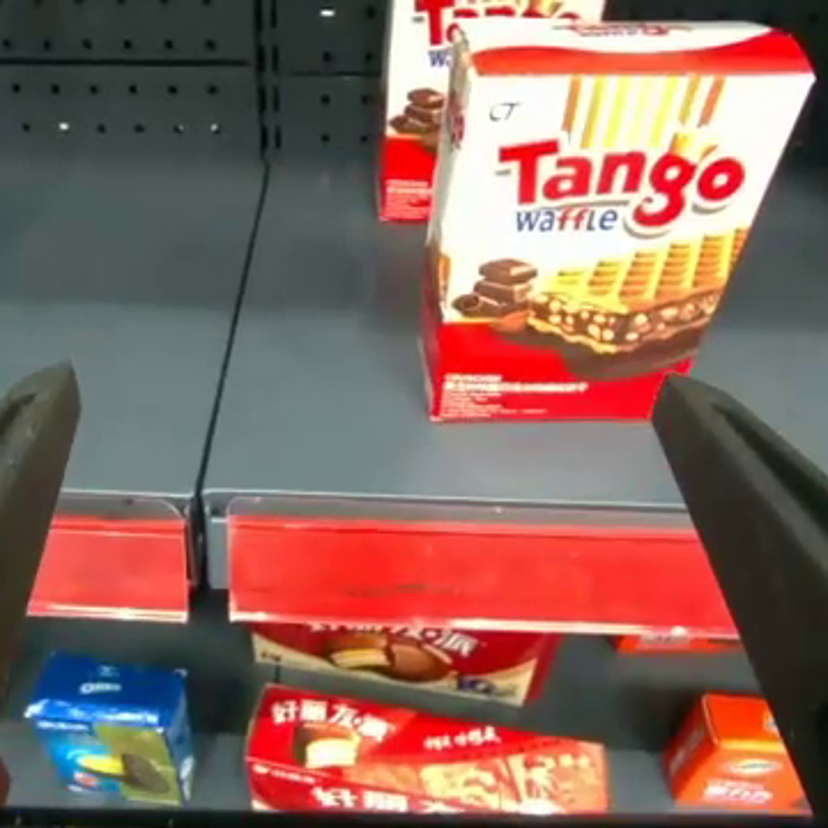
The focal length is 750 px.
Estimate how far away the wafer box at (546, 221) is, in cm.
24.0
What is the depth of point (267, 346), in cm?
32.9
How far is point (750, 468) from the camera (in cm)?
9.8
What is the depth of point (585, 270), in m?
0.251
